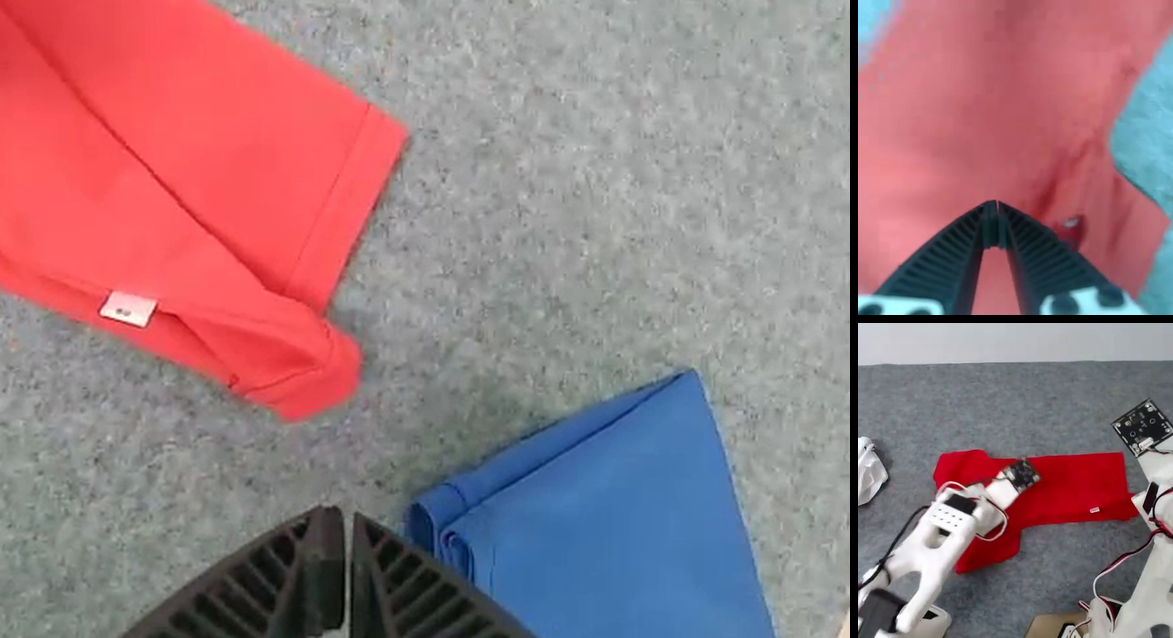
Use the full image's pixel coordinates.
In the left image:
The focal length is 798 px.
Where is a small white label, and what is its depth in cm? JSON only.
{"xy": [128, 307], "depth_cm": 28.1}
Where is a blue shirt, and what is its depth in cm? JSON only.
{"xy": [612, 562], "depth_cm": 36.5}
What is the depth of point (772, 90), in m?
0.432
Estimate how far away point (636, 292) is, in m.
0.394
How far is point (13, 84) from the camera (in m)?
0.272
